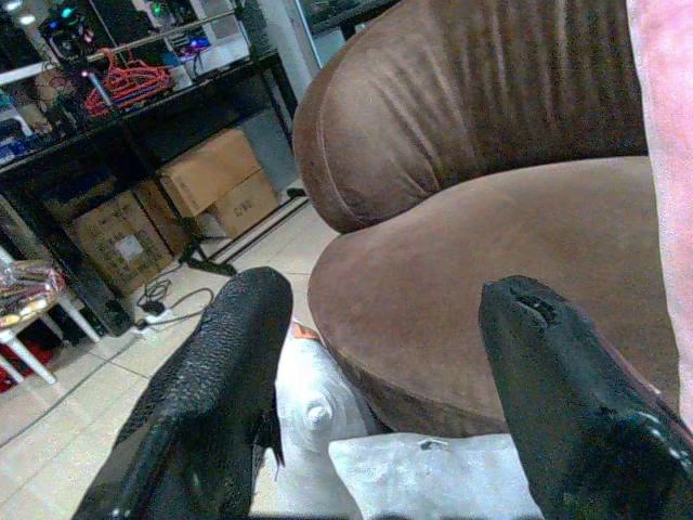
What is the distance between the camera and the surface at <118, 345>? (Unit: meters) 1.632 m.
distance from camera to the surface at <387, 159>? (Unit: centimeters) 78.5 cm.
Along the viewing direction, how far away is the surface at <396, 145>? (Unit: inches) 31.0 in.
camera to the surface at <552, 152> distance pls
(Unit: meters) 0.758 m.
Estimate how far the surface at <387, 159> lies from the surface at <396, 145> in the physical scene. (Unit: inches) 1.3 in.
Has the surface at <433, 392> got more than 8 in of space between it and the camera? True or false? True.
